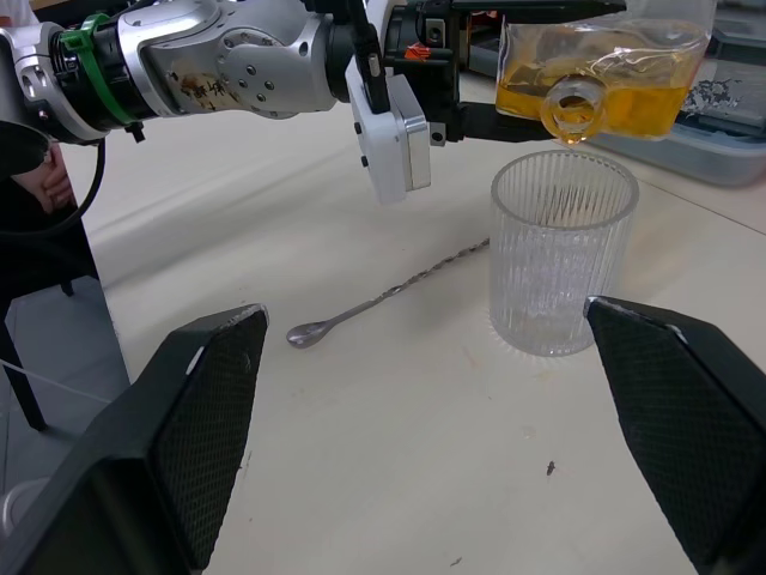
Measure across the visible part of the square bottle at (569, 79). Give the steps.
Actual size ≈ 8.6 cm
Edge pixels: (497, 84), (695, 71)
Size in the image = √((695 - 497)² + (84 - 71)²) = 198 px
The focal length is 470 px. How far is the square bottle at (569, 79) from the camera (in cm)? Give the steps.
Distance = focal length × actual size / size in the image = 470 × 8.6 / 198 = 20.4 cm
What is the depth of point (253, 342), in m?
0.094
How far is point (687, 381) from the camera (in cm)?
7.0
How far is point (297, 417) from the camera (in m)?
0.256
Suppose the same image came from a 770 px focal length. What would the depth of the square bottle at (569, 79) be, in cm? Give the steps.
Distance = focal length × actual size / size in the image = 770 × 8.6 / 198 = 33.4 cm
